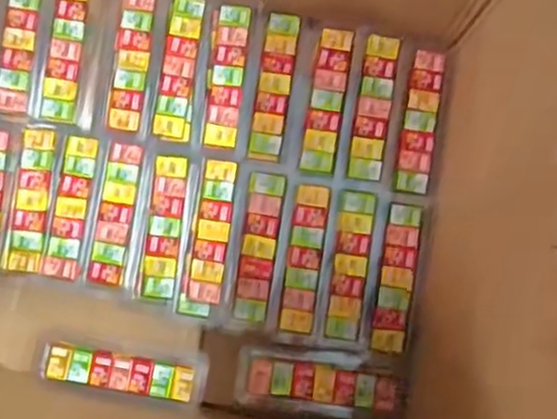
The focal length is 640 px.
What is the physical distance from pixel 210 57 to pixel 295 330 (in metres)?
0.243

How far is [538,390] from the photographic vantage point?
297 mm

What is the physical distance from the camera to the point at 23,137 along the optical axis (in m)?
0.542

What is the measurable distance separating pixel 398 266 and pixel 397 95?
14.2 cm

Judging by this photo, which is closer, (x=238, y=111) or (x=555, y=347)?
(x=555, y=347)

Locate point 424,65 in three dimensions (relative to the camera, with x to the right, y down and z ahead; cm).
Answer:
(12.1, -12.0, 54.3)

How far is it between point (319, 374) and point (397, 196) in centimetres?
15.8

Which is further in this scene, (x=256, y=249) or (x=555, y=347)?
(x=256, y=249)

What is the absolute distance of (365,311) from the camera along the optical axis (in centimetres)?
52.8

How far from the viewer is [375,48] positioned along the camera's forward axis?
1.785ft

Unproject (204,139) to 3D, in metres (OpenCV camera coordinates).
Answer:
(-0.064, -0.060, 0.551)

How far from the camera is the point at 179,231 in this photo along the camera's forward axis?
54.5 centimetres

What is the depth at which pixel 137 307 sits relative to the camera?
0.575 meters

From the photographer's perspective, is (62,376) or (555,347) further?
(62,376)

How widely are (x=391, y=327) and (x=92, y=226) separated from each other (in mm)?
264

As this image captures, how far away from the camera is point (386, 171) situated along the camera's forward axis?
538mm

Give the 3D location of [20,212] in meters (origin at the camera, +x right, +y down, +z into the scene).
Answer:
(-0.216, 0.003, 0.536)

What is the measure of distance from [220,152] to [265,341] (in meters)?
0.165

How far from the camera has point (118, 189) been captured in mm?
545

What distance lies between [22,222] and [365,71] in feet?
1.029

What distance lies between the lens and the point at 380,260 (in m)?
0.532
